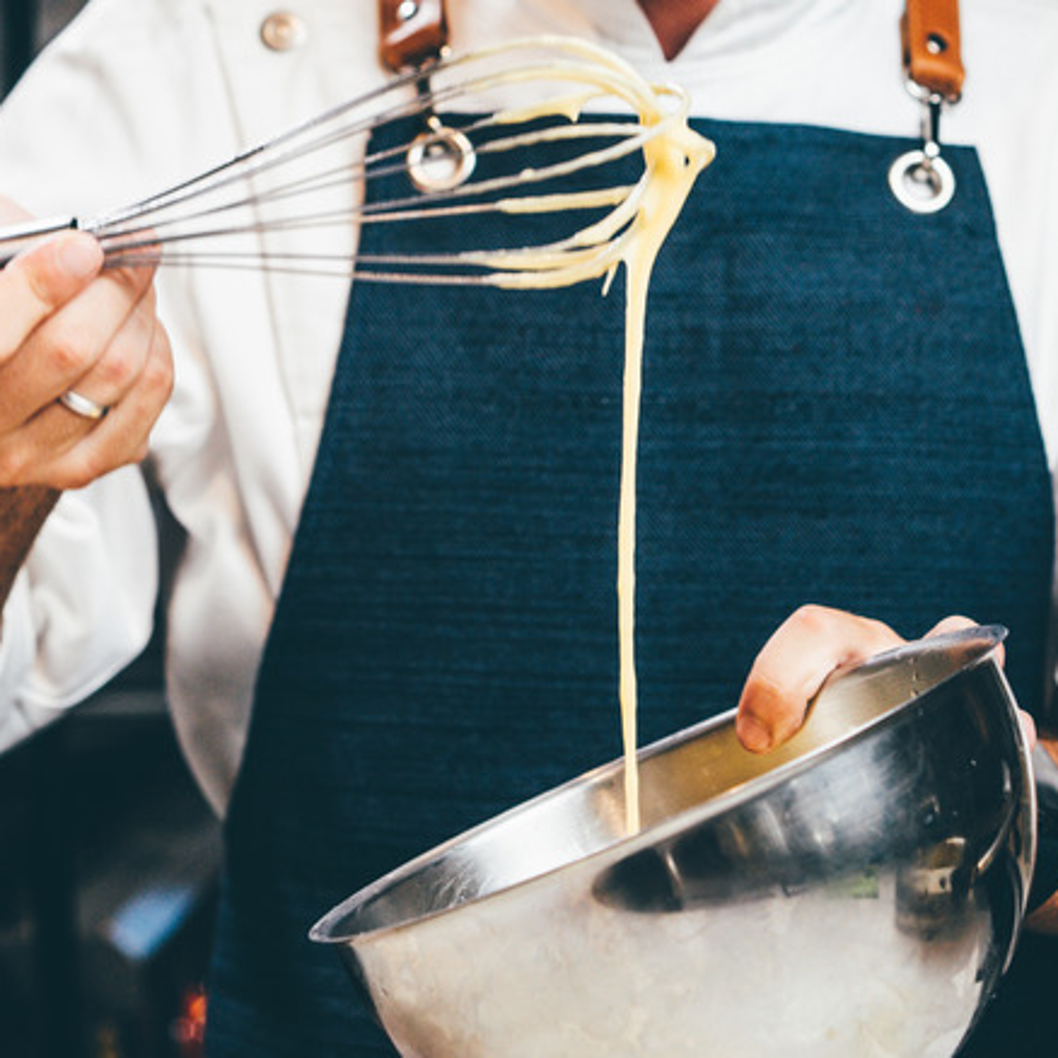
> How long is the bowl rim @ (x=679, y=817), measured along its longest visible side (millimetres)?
~225 mm
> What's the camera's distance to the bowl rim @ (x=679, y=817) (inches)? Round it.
~26 in
